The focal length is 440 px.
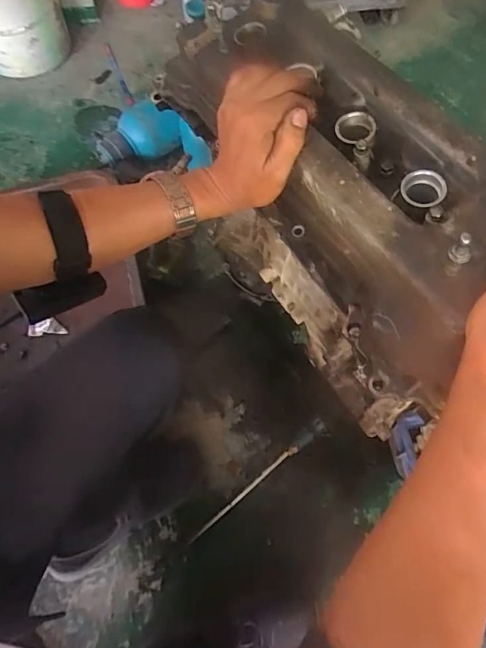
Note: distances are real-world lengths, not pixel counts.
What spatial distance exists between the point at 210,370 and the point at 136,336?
1.333 ft

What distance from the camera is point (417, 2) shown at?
4.244 feet

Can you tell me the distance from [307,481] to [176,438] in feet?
0.82

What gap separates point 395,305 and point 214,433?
0.60 metres

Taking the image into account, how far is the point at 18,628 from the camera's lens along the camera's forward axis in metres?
0.45

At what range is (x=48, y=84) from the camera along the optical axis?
4.064 feet

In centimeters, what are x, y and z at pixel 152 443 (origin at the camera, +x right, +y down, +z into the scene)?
(-15.2, 20.3, 83.8)

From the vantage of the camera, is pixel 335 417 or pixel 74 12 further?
pixel 74 12

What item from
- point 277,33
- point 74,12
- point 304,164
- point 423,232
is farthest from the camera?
point 74,12

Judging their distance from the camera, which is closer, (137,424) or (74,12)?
(137,424)

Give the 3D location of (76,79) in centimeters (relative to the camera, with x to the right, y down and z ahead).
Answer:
(-46.5, -70.2, 123.4)

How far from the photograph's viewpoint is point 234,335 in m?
0.92

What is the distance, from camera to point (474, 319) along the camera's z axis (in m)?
0.27

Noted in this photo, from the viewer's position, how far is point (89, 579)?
77.5 cm

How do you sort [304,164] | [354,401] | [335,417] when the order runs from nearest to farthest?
[304,164], [354,401], [335,417]

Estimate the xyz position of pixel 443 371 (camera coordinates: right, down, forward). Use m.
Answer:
(0.146, 0.033, 0.308)

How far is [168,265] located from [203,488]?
421 mm

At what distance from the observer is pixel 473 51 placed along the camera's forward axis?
118.3 centimetres

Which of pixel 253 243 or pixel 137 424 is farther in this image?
pixel 253 243

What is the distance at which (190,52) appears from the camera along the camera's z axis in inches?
16.56

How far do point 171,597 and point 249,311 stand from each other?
0.50 metres

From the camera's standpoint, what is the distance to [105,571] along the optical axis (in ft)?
2.56

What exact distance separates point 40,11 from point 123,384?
1.06m
